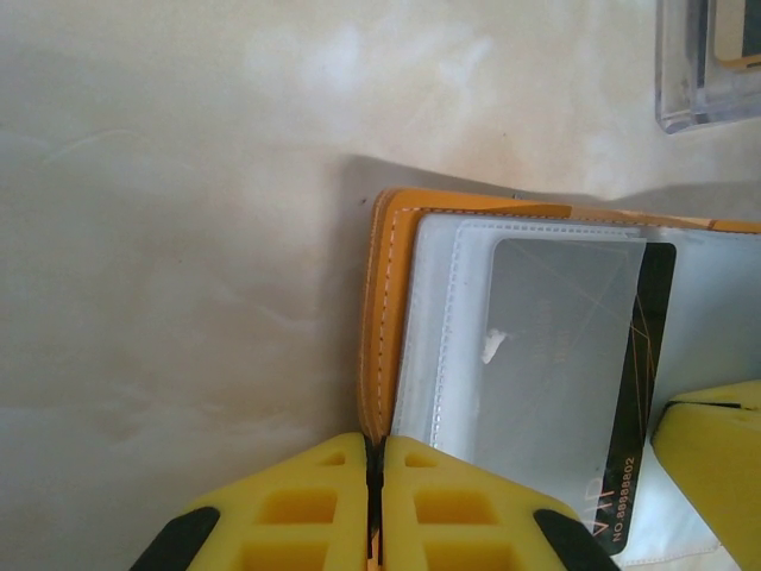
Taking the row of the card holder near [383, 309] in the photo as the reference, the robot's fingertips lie below it.
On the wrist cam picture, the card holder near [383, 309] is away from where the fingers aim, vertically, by 0.030 m up.
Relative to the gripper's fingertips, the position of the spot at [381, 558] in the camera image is lower.
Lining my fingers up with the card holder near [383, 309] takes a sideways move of 0.001 m right.
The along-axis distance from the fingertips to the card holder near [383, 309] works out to 0.008 m.
